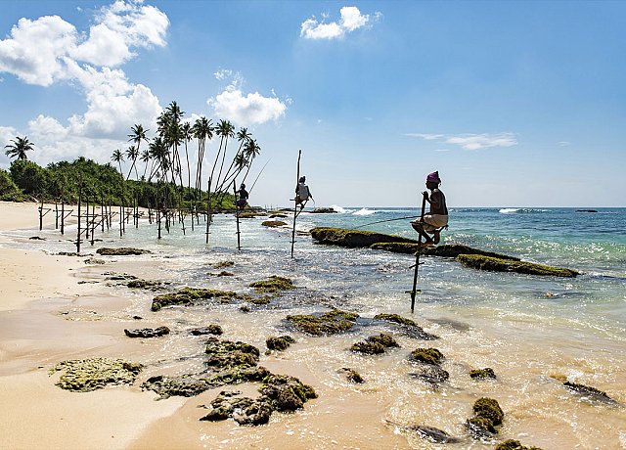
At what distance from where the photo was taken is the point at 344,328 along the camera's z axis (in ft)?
30.0

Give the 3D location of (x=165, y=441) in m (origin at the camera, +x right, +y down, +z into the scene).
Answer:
(-1.61, 2.37, 4.21)

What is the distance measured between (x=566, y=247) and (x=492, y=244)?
5.06m

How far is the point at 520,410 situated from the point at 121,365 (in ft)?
19.8

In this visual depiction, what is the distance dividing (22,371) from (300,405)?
4.18 metres

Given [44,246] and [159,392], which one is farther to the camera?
[44,246]

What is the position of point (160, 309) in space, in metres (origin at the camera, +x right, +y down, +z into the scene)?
(-4.02, 2.24, 10.20)

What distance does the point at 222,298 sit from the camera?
11633 millimetres

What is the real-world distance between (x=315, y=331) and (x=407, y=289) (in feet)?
21.8

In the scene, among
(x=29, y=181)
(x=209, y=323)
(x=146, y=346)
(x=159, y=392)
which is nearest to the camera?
(x=159, y=392)

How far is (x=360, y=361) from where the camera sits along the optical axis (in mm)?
7145

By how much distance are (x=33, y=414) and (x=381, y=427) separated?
164 inches

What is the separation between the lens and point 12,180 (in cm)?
5894

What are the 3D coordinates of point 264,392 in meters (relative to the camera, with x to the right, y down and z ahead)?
(-0.67, 2.32, 5.33)

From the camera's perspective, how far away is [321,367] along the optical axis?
22.2 ft

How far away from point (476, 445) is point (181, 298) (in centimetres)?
863

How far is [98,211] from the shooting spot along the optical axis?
62.2 metres

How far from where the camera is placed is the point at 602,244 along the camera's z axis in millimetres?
29641

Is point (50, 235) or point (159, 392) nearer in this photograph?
point (159, 392)

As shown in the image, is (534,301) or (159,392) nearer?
(159,392)

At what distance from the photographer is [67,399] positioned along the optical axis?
495 centimetres

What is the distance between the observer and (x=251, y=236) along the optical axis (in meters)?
39.4

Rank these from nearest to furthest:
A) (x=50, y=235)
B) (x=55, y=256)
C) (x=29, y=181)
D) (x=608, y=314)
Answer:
(x=608, y=314)
(x=55, y=256)
(x=50, y=235)
(x=29, y=181)
